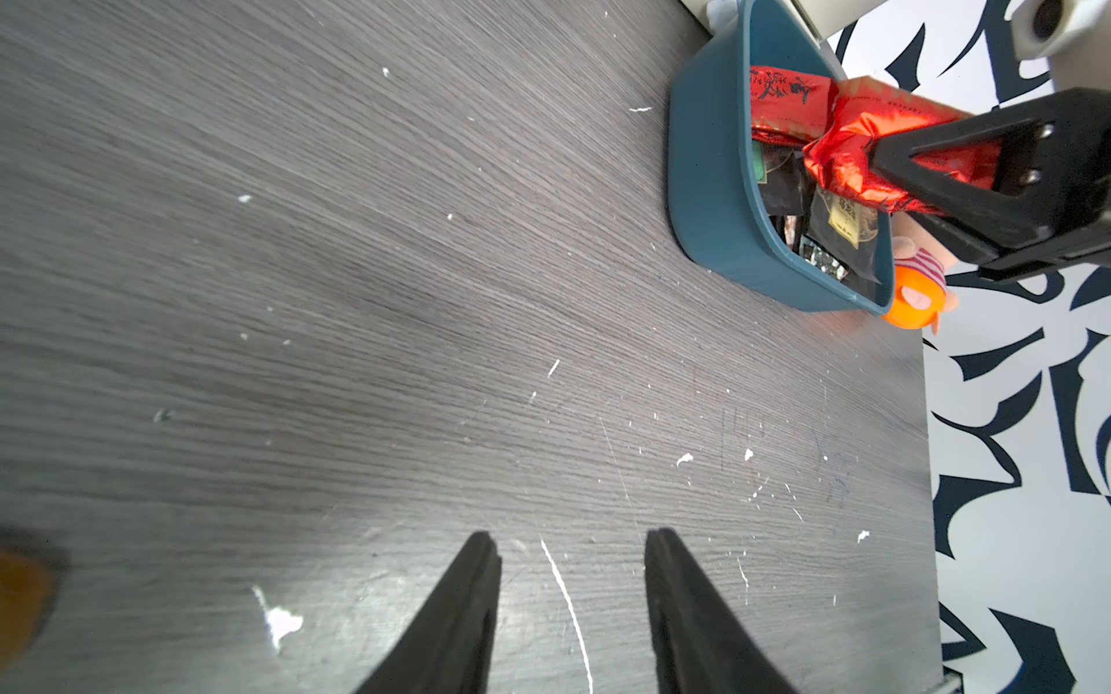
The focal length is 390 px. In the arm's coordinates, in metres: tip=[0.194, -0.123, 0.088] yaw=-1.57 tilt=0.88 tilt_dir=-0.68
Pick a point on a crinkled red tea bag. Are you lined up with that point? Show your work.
Crinkled red tea bag: at (853, 145)
Going straight down, the gripper lands at: (447, 501)
Offset right in the picture ~ 0.179 m
Offset up in the picture ~ 0.166 m
Picture right, in the arm's axes = (cos(yaw), sin(yaw)) = (cos(-1.57), sin(-1.57)) = (0.001, -1.000)
Picture up, in the arm's axes = (-sin(yaw), cos(yaw)) = (1.000, 0.001)
Move = offset right * picture right + offset up * picture up = 0.179 * (0.001, -1.000) + 0.166 * (1.000, 0.001) = (0.166, -0.179) m
Target = tip + move = (0.194, -0.123) + (0.166, -0.179) = (0.360, -0.302) m
Distance to move = sqrt(0.166**2 + (-0.179)**2) = 0.244 m
Lined up (within 0.02 m)? 0.244 >= 0.02, so no
